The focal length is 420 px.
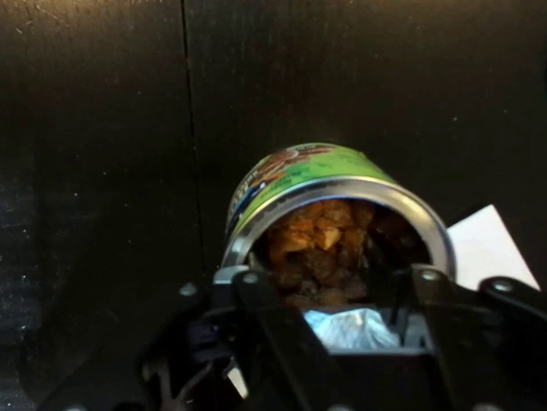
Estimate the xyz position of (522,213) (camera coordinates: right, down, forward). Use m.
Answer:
(0.124, 0.004, 0.219)

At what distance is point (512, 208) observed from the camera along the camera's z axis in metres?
0.22

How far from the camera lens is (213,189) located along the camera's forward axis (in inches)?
8.04

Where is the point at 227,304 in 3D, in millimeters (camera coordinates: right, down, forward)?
(-13, 28, 119)

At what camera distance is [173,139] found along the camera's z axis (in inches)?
7.67

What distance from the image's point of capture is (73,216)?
0.670 ft

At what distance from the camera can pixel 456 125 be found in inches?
7.92

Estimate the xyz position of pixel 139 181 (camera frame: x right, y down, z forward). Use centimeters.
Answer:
(-6.6, -1.2, 20.1)

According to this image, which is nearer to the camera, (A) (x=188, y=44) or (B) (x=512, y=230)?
(A) (x=188, y=44)

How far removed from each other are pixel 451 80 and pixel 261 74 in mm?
85

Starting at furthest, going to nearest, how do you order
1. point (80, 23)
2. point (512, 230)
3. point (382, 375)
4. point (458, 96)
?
point (512, 230), point (458, 96), point (80, 23), point (382, 375)

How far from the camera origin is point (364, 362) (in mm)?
94

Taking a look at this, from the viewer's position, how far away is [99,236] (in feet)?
0.69

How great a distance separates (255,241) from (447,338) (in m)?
0.07

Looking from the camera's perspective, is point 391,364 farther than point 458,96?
No

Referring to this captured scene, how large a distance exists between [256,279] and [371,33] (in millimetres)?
123

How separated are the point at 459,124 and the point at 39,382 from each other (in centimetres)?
26.7

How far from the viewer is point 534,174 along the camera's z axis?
212mm

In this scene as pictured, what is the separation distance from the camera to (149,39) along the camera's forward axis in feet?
0.59

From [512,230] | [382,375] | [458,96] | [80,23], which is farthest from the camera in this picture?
[512,230]

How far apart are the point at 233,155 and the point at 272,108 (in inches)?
1.12

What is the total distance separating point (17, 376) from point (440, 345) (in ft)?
0.80
